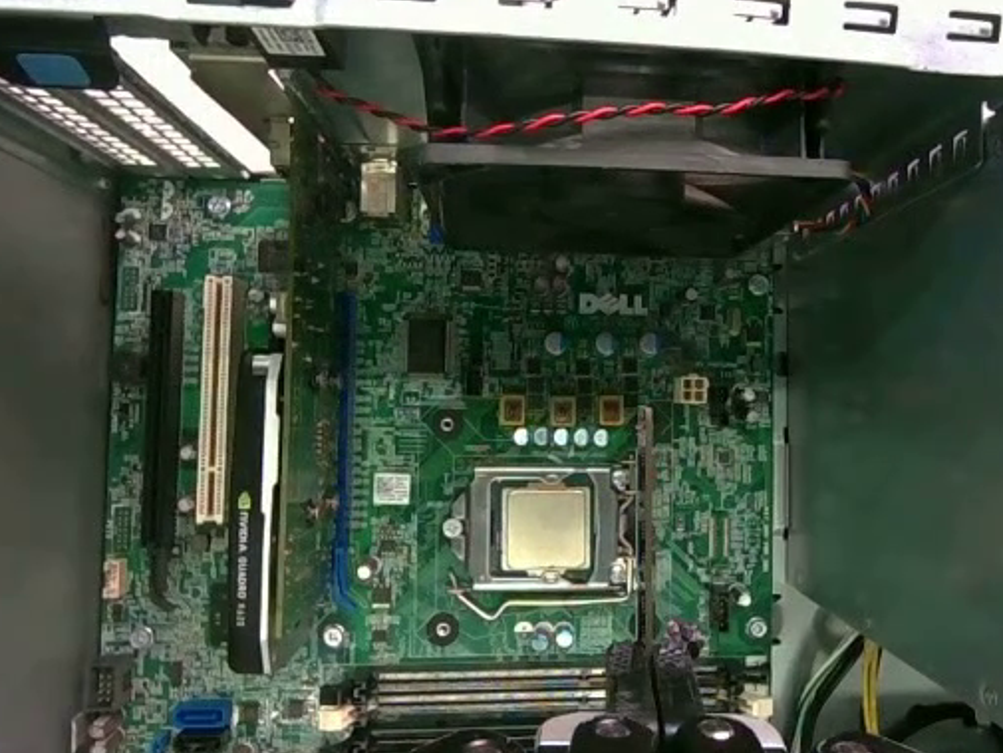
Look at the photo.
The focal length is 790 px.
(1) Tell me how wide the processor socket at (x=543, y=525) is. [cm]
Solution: 5.5
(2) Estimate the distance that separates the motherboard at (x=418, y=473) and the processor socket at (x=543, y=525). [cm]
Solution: 5.0
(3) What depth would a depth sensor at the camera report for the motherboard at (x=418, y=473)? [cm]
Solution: 29.1
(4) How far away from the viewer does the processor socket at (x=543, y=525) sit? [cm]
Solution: 28.9
